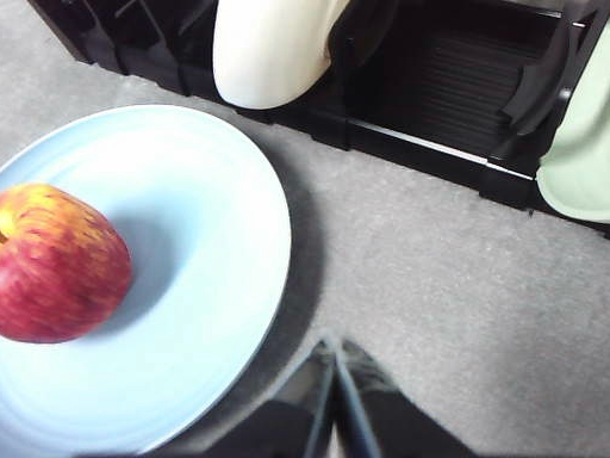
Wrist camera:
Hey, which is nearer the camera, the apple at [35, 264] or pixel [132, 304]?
apple at [35, 264]
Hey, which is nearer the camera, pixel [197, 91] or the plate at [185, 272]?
plate at [185, 272]
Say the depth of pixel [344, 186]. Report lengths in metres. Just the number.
0.292
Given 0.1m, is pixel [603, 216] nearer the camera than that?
no
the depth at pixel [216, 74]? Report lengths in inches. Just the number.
8.5
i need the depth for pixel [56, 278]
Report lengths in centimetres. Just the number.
23.1
